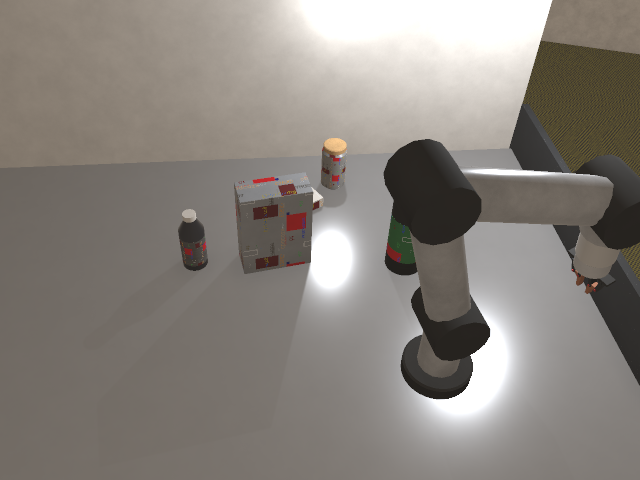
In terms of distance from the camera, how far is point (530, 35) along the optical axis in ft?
5.625

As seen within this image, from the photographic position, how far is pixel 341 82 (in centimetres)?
175.0

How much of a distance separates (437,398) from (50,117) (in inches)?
48.36

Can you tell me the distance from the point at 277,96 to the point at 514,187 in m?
0.937

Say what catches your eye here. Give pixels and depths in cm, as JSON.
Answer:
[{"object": "bottle", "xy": [192, 241], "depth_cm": 144.7}, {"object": "jar", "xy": [333, 163], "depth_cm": 167.6}]

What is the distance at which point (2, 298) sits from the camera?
1432 millimetres

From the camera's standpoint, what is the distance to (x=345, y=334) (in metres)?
1.393

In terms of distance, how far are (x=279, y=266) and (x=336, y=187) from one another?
324 millimetres

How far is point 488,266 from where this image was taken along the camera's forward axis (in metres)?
1.555

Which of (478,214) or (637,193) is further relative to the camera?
(637,193)

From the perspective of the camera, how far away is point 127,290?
4.795ft

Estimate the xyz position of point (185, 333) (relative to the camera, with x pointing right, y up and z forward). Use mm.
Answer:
(-286, -199, 1380)

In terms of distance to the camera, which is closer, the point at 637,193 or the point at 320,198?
the point at 637,193

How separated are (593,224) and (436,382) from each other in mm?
431

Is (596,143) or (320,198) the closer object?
(320,198)

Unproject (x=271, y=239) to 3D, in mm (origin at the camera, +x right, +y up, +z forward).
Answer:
(-109, 1, 1455)

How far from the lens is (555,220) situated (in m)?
1.024

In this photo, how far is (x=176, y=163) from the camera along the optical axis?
1802 mm
